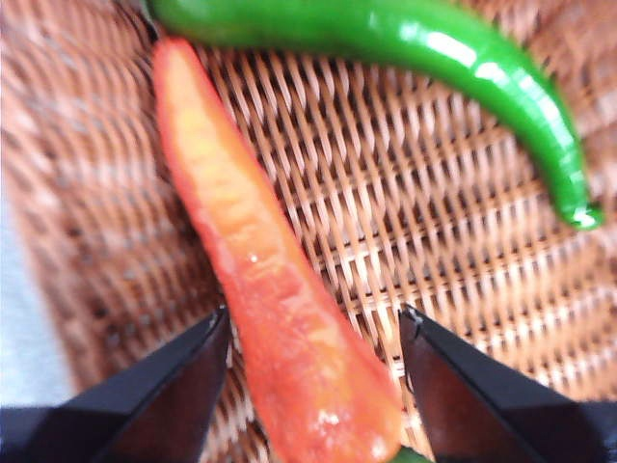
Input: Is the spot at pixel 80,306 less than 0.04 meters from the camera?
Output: no
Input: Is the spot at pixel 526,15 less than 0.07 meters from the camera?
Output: no
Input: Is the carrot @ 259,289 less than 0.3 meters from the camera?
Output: yes
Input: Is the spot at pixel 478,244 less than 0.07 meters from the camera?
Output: no
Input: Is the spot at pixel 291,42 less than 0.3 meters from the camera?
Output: yes
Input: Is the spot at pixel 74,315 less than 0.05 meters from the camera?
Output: no
